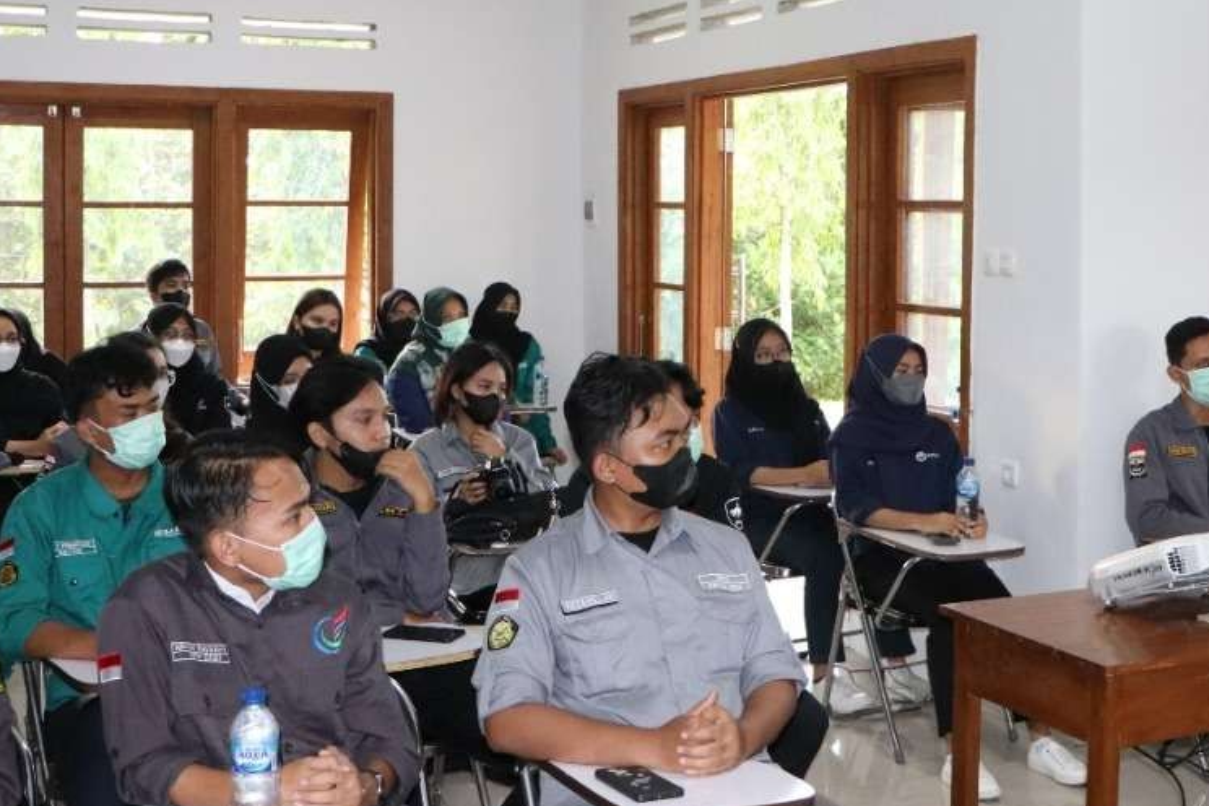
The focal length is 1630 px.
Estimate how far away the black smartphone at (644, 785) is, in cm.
268.9
